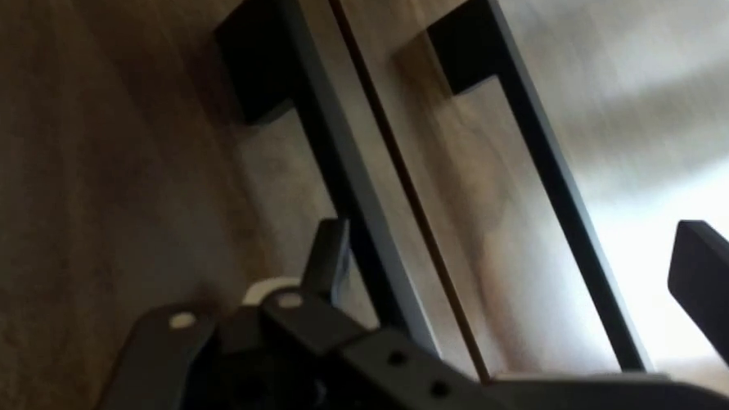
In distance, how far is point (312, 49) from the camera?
16.8cm

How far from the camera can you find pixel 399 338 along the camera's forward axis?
9.7 centimetres

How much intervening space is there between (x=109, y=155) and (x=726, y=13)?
2.106 feet

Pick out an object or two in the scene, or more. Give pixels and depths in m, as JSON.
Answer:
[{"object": "wider matching wood door", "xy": [603, 89], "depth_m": 0.354}]

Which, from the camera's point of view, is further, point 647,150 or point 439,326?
point 647,150

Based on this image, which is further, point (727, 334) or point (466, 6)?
point (466, 6)

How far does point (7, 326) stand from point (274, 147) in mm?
86

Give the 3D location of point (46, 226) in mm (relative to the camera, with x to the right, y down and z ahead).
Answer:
(-73, 5, 143)

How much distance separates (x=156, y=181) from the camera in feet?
0.533

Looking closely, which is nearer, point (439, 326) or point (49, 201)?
point (49, 201)

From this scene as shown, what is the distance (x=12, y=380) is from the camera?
0.131m

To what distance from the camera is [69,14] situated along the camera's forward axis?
0.160 metres

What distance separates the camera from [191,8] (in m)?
0.185

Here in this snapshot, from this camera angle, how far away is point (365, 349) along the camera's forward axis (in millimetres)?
94

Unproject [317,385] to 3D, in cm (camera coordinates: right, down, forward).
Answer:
(-0.8, 2.9, 10.1)

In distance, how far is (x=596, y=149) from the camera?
32.8cm

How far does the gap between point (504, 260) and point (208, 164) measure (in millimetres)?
131

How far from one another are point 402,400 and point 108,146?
0.110m
